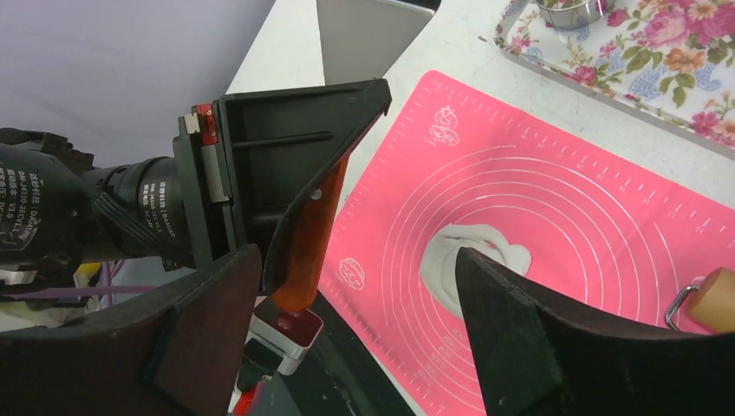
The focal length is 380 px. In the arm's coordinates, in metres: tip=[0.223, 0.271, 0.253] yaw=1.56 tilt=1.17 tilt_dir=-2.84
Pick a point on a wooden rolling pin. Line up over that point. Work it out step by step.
Wooden rolling pin: pixel (711, 302)
Where the gripper would land: (519, 269)
Offset right in the picture: about 0.126 m
Offset up in the picture: about -0.025 m
Picture right, in the arm's axes = (cos(yaw), sin(yaw)) = (cos(1.56), sin(1.56)) = (0.011, 1.000)
Picture up, in the arm's axes = (-sin(yaw), cos(yaw)) = (-1.000, 0.011)
Move = offset right * picture right + offset up * picture up = 0.126 * (0.011, 1.000) + (-0.025) * (-1.000, 0.011) = (0.026, 0.126) m
New position = tip + move = (0.223, 0.271) + (0.026, 0.126) = (0.249, 0.397) m
Length of the move = sqrt(0.026^2 + 0.126^2) = 0.129 m
Lined up before the move (within 0.02 m)? 0.129 >= 0.02, so no
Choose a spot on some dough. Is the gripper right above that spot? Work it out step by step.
Dough: pixel (476, 236)
Where the gripper would land: (519, 269)
Offset right in the picture: about -0.037 m
Offset up in the picture: about 0.034 m
Picture right, in the arm's axes = (cos(yaw), sin(yaw)) = (cos(1.56), sin(1.56)) = (0.011, 1.000)
Picture up, in the arm's axes = (-sin(yaw), cos(yaw)) = (-1.000, 0.011)
Move = offset right * picture right + offset up * picture up = -0.037 * (0.011, 1.000) + 0.034 * (-1.000, 0.011) = (-0.034, -0.037) m
New position = tip + move = (0.223, 0.271) + (-0.034, -0.037) = (0.189, 0.234) m
Length of the move = sqrt((-0.034)^2 + (-0.037)^2) = 0.050 m
Lined up (within 0.02 m)? 0.050 >= 0.02, so no
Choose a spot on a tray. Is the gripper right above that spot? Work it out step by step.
Tray: pixel (652, 56)
Where the gripper would land: (519, 269)
Offset right in the picture: about 0.121 m
Offset up in the picture: about 0.170 m
Picture right, in the arm's axes = (cos(yaw), sin(yaw)) = (cos(1.56), sin(1.56)) = (0.011, 1.000)
Picture up, in the arm's axes = (-sin(yaw), cos(yaw)) = (-1.000, 0.011)
Move = offset right * picture right + offset up * picture up = 0.121 * (0.011, 1.000) + 0.170 * (-1.000, 0.011) = (-0.169, 0.123) m
New position = tip + move = (0.223, 0.271) + (-0.169, 0.123) = (0.054, 0.394) m
Length of the move = sqrt((-0.169)^2 + 0.123^2) = 0.209 m
Lined up (within 0.02 m)? 0.209 >= 0.02, so no
